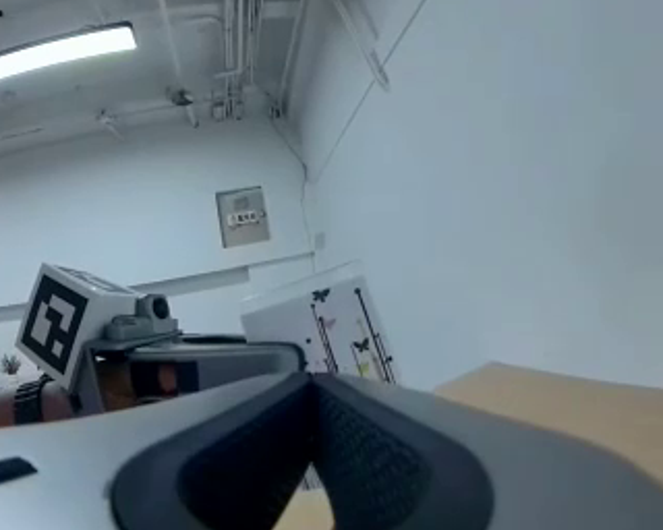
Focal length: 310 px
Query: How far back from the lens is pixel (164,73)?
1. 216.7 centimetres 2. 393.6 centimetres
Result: 1. 216.7 centimetres
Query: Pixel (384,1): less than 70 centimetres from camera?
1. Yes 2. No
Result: 2. No
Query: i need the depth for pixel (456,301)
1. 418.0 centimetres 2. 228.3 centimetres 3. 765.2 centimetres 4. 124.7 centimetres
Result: 4. 124.7 centimetres
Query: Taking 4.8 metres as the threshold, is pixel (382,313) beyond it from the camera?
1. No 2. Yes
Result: 1. No
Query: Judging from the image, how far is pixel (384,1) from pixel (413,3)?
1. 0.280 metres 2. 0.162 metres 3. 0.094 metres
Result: 1. 0.280 metres
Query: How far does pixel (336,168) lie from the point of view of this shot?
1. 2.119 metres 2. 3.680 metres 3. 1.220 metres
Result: 1. 2.119 metres
